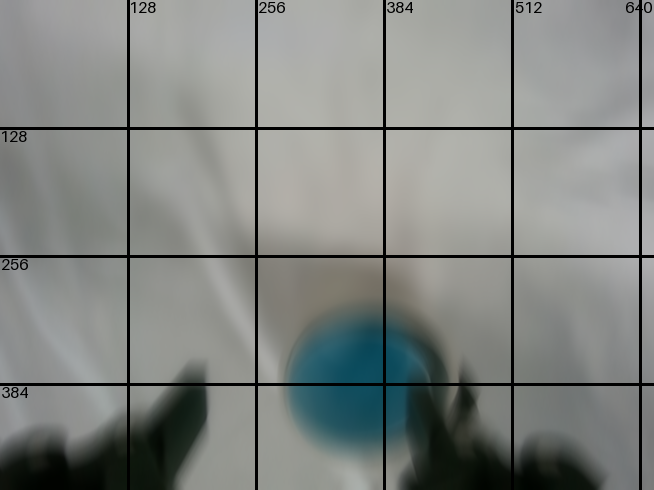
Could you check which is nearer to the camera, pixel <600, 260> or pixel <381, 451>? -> pixel <381, 451>
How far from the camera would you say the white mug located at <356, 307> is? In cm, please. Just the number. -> 19.9
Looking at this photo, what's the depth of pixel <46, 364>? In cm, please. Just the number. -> 30.5
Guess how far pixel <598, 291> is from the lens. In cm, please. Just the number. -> 28.1
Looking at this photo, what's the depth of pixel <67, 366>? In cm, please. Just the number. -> 30.5
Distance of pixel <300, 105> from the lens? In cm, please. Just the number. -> 25.1
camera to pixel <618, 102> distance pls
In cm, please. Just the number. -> 24.7
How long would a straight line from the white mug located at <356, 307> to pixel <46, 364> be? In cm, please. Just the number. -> 25.5
